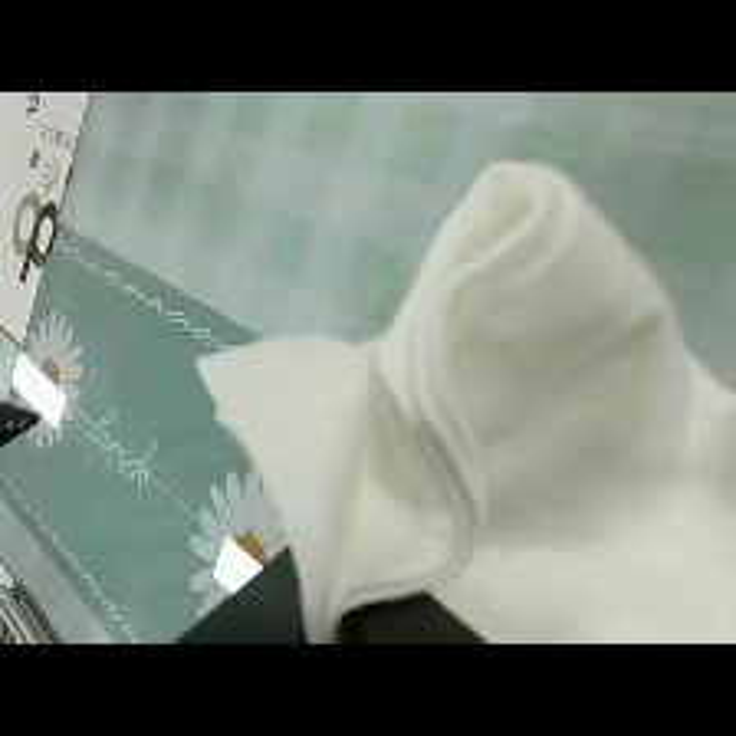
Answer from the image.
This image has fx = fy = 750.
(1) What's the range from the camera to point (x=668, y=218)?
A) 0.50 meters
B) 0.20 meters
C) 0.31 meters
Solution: C
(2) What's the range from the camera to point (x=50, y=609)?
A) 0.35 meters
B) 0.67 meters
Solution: B
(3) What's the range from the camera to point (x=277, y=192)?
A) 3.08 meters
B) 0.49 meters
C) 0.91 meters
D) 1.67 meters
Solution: B
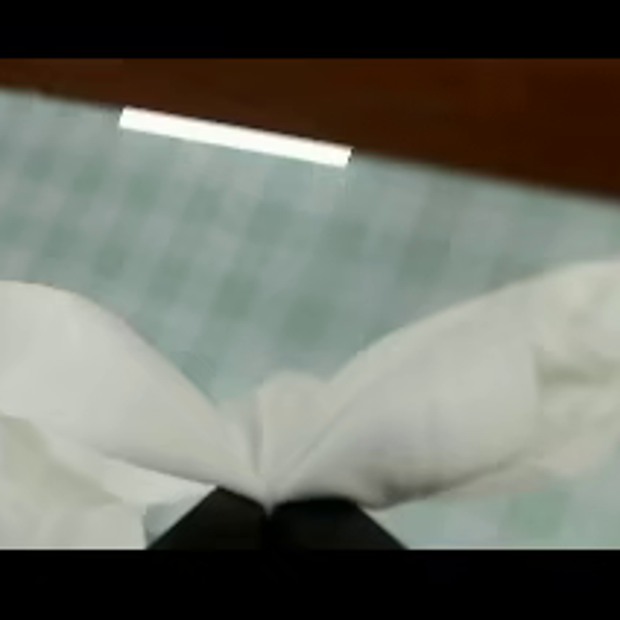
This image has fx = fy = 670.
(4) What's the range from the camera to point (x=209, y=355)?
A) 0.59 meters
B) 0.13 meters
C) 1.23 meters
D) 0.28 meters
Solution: A
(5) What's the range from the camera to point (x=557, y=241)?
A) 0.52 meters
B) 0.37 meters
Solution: A
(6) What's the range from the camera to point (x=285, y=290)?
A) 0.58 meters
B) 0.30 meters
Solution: A
